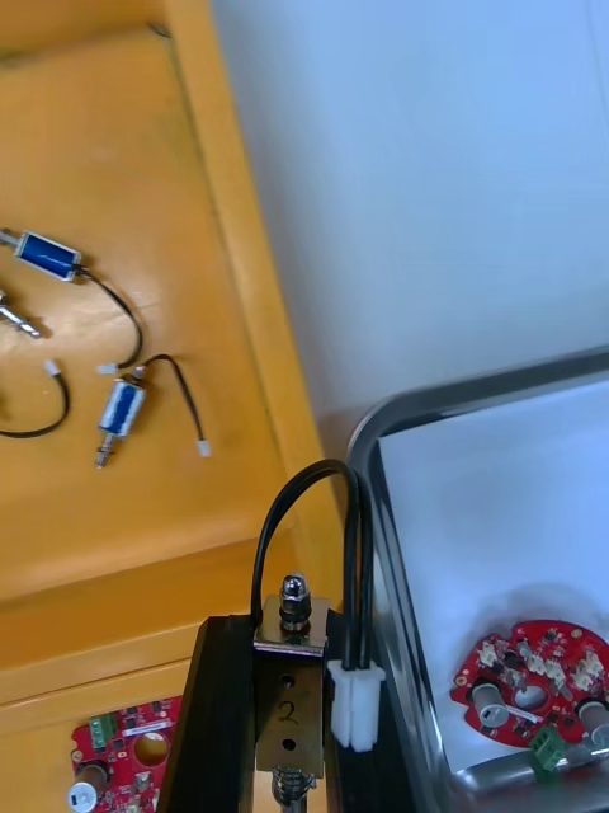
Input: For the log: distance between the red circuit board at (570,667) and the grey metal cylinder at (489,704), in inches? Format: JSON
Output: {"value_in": 2.0}
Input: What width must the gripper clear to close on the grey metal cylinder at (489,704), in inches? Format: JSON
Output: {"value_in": 0.6}
